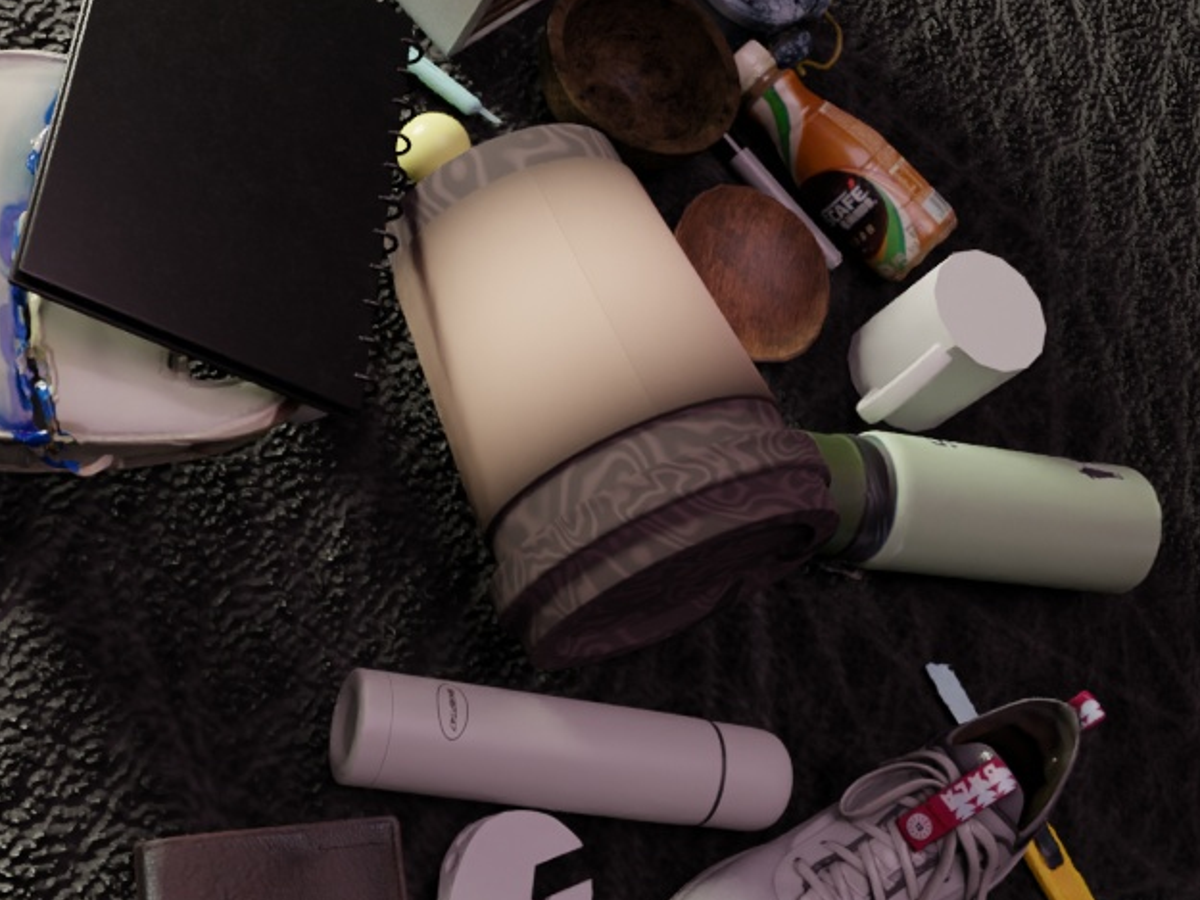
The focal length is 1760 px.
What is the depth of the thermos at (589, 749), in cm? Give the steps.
Edge pixels: (330, 723), (793, 790)
Actual span parallel to the image plane ≈ 22.2 cm
Apparent span = √((793 - 330)² + (790 - 723)²) = 468 px
Depth = focal length · actual span / apparent span = 1760 · 22.2 / 468 = 83.5 cm
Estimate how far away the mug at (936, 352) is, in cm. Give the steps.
Edge pixels: (856, 412), (1036, 293)
Actual span parallel to the image plane ≈ 12.3 cm
Apparent span = √((1036 - 856)² + (412 - 293)²) = 216 px
Depth = focal length · actual span / apparent span = 1760 · 12.3 / 216 = 100.2 cm
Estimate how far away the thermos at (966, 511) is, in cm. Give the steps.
Edge pixels: (831, 495), (1163, 530)
Actual span parallel to the image plane ≈ 18.6 cm
Apparent span = √((1163 - 831)² + (530 - 495)²) = 334 px
Depth = focal length · actual span / apparent span = 1760 · 18.6 / 334 = 98.0 cm
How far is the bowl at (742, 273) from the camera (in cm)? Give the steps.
Edge pixels: (708, 189), (806, 350)
Actual span parallel to the image plane ≈ 10.9 cm
Apparent span = √((806 - 708)² + (350 - 189)²) = 188 px
Depth = focal length · actual span / apparent span = 1760 · 10.9 / 188 = 102.0 cm
